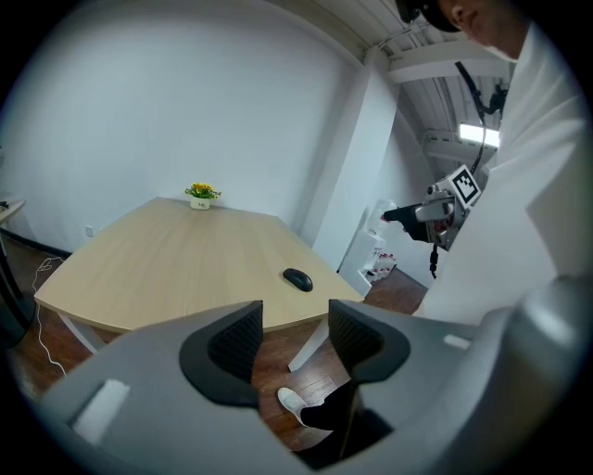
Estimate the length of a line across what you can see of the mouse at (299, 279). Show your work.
Real span ≈ 11.3 cm
Endpoints: (285, 269), (312, 289)
Span in the image = sqrt((312 - 285)^2 + (289 - 269)^2) = 34 px
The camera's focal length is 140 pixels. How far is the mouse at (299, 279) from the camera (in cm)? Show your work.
Depth = focal length * real span / span in the image = 140 * 11.3 / 34 = 46.5 cm
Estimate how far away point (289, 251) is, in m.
0.687
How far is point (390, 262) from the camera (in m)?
2.778
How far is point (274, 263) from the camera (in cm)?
54.2
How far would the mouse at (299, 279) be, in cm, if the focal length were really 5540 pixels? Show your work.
Depth = focal length * real span / span in the image = 5540 * 11.3 / 34 = 1841.2 cm
